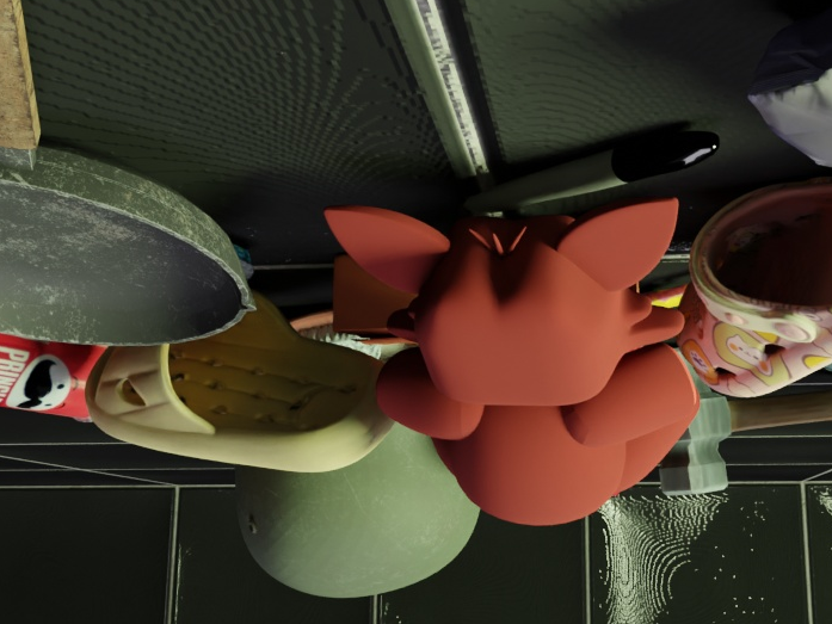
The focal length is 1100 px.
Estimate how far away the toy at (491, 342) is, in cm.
53.3
